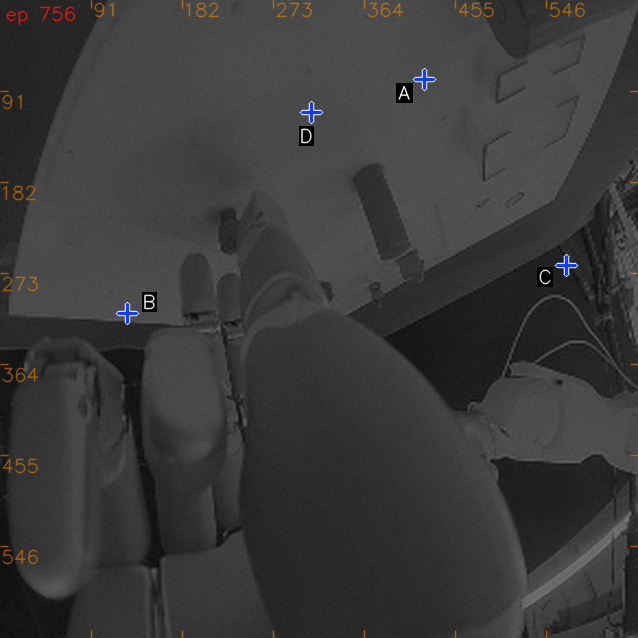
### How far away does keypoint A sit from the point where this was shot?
4.6 inches

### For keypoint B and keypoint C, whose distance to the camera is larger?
Keypoint C

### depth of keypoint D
4.6 inches

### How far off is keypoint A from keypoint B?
9.2 inches

